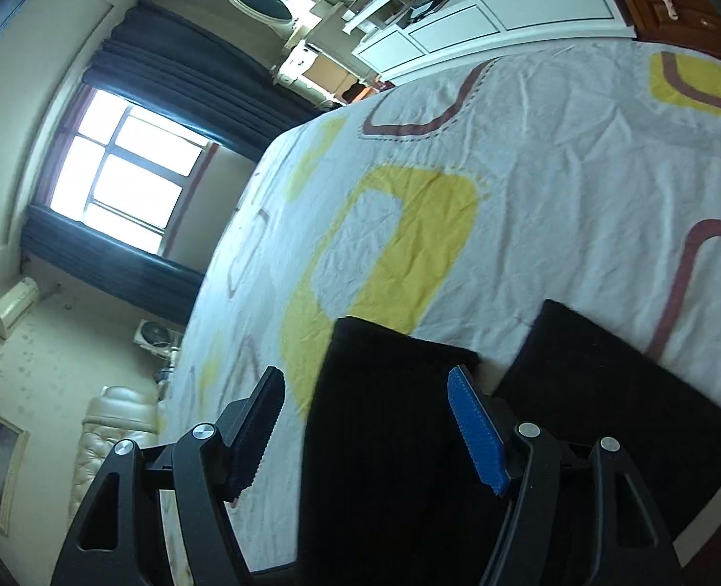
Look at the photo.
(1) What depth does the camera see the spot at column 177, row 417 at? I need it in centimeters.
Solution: 95.0 cm
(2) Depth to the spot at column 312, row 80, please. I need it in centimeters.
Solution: 195.5 cm
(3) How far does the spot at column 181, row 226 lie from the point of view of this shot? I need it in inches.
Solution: 104.2 in
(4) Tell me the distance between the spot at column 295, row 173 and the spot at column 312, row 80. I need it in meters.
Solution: 1.983 m
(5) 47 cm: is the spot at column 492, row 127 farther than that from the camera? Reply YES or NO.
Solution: NO
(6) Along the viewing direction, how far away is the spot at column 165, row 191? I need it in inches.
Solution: 98.7 in
